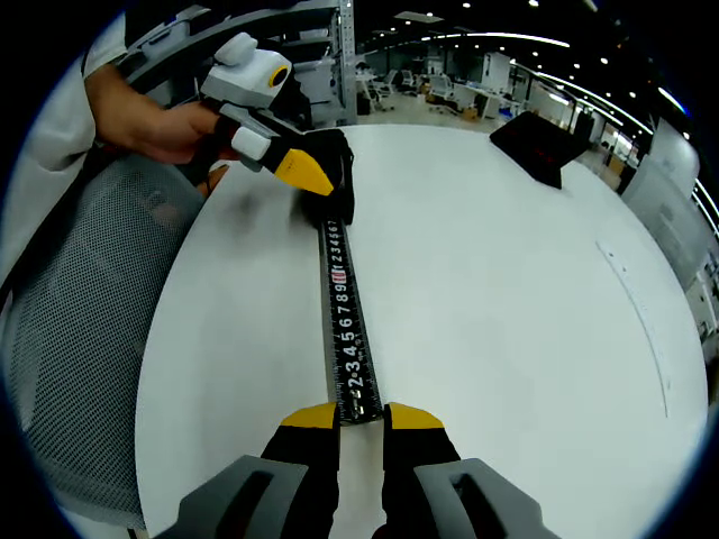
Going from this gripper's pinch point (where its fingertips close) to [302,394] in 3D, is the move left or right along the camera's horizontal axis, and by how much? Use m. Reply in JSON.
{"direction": "left", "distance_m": 0.041}

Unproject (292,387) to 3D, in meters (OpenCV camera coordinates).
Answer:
(-0.045, 0.066, 0.138)

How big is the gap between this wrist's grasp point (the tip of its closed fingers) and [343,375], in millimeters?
18

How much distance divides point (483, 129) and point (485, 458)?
4087 millimetres

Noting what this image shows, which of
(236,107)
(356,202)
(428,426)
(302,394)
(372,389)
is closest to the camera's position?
(428,426)

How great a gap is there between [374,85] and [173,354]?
498.1 cm

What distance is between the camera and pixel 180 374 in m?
0.135

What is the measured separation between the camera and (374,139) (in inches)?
15.39

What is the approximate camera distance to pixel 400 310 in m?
0.173

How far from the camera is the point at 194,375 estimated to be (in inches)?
5.37

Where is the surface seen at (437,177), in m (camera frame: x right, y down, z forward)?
(0.105, -0.150, 0.298)

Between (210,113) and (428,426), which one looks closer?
(428,426)

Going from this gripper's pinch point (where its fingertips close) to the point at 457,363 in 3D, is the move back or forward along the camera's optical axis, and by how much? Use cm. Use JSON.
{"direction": "forward", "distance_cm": 2.2}

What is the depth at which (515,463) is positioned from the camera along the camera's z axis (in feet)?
0.327

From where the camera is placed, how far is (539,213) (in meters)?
0.263

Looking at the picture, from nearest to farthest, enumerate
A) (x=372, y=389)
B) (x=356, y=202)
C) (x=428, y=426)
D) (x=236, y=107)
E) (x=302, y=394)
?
(x=428, y=426)
(x=372, y=389)
(x=302, y=394)
(x=236, y=107)
(x=356, y=202)

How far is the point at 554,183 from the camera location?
1.052 ft

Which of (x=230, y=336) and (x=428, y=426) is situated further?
(x=230, y=336)

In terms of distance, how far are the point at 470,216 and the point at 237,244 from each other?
0.256m

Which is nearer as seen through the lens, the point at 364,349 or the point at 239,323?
the point at 364,349

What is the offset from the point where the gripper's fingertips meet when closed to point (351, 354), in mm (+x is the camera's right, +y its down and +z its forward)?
(-11, -20, 13)

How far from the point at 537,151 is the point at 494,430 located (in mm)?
511

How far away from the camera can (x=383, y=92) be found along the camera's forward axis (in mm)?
3510

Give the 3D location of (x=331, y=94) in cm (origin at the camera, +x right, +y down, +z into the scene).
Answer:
(-14.3, -89.8, 85.1)

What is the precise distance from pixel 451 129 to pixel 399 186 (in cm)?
37.4

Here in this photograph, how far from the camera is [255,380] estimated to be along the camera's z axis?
139mm

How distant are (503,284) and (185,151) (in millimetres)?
350
